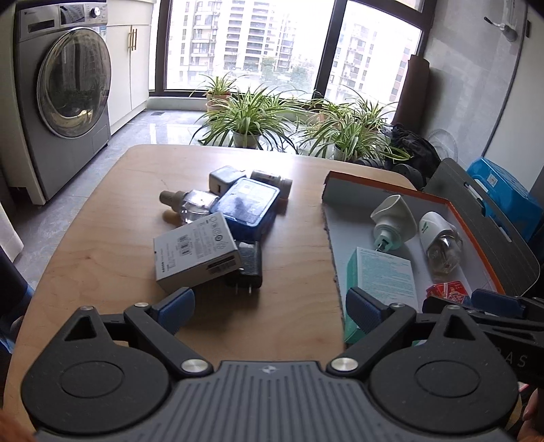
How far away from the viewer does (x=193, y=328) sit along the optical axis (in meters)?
0.20

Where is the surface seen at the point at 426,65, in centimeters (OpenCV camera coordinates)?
(106.0, -113.8, 120.2)

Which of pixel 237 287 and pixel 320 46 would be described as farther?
pixel 320 46

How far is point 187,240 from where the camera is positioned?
225 mm

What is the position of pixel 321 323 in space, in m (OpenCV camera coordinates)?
(0.047, 0.085, 0.225)

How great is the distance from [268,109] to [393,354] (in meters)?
1.30

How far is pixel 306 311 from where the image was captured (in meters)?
0.23

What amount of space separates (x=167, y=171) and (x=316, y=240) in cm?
25.0

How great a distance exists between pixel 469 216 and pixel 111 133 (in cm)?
175.3

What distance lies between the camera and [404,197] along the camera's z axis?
35.7 cm

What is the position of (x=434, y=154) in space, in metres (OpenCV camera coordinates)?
(0.899, -0.431, 1.145)

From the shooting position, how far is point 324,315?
0.23 meters

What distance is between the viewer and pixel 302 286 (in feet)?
0.83

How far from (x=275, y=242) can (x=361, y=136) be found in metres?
1.15

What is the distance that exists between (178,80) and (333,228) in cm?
187.3

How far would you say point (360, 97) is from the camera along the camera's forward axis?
1545 millimetres

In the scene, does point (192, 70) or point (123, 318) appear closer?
point (123, 318)

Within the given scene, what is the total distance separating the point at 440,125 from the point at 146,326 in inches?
71.51

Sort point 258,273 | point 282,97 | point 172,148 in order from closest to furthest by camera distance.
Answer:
point 258,273 → point 172,148 → point 282,97

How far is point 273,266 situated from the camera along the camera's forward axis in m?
0.27

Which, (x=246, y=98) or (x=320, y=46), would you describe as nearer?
(x=246, y=98)

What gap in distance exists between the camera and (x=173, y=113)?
1607mm

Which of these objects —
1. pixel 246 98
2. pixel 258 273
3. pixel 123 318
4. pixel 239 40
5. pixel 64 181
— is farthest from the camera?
pixel 239 40
